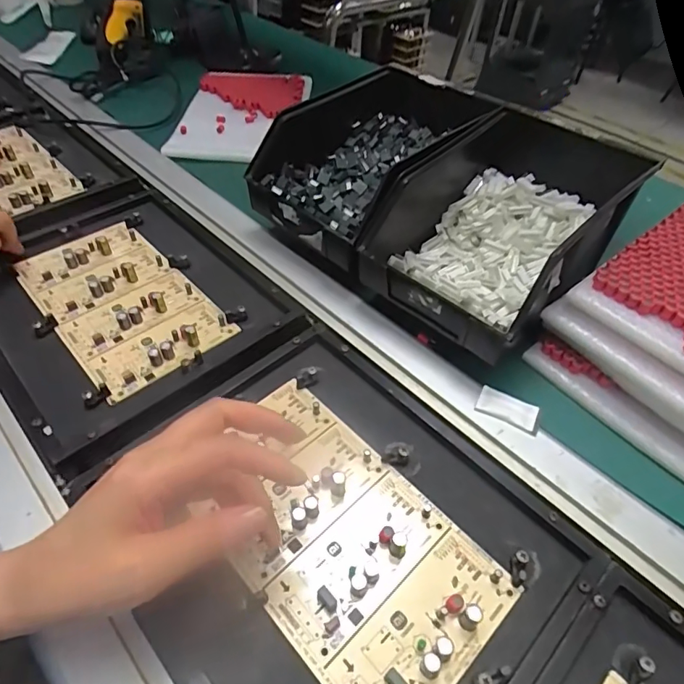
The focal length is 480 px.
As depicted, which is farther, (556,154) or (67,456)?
(556,154)

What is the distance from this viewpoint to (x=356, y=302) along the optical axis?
0.458m

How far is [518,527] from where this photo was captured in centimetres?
32.7

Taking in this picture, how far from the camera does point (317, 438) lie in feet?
1.202

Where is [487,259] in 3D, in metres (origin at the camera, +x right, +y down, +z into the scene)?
(0.142, -0.081, 0.469)

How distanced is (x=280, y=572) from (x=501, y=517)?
154mm

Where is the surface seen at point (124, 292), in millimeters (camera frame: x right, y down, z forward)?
(-208, -48, 459)

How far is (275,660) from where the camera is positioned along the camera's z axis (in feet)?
0.894

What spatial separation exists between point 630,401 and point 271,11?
4.892 feet

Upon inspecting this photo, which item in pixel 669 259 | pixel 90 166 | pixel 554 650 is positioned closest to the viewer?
pixel 554 650

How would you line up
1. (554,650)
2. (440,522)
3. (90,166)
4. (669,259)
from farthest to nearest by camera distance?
(90,166) > (669,259) > (440,522) > (554,650)

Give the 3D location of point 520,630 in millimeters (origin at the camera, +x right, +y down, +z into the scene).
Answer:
(106, 172, 285)

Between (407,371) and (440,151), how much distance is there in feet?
0.660

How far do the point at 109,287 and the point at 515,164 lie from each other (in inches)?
16.67

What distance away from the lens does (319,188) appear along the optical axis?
51.6 cm

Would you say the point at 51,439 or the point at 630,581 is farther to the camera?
the point at 51,439

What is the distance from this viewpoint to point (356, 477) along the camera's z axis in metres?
0.348

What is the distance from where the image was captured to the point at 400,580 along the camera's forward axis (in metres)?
0.303

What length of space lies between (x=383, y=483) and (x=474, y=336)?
0.433 ft

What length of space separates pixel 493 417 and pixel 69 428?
1.057 ft

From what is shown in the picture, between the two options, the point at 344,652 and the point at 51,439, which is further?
the point at 51,439

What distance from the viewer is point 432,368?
0.409 metres

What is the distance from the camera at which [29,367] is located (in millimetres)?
401
